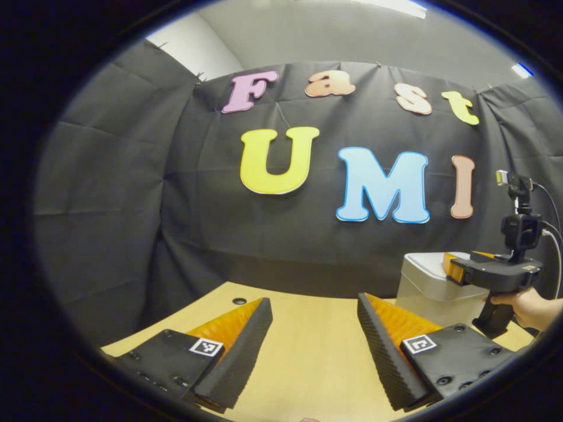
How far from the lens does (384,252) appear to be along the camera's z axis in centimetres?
43.1

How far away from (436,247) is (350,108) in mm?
522

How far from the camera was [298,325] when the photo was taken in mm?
354

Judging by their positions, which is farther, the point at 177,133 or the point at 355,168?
the point at 177,133

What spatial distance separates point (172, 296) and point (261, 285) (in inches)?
20.51

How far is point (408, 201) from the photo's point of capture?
0.403 metres

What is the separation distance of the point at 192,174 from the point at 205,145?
132 millimetres

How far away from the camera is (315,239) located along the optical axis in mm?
488

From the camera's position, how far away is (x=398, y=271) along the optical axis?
0.426 meters

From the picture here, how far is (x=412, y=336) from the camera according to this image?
0.191ft

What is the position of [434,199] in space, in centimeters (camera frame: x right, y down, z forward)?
(41.0, -3.9, 38.2)

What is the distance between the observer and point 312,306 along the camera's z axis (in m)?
0.447

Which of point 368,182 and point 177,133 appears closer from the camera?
point 368,182

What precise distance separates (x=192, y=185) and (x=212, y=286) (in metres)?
0.423

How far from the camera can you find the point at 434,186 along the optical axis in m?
0.382

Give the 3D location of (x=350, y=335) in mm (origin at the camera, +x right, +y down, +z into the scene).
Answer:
(134, 303, 295)
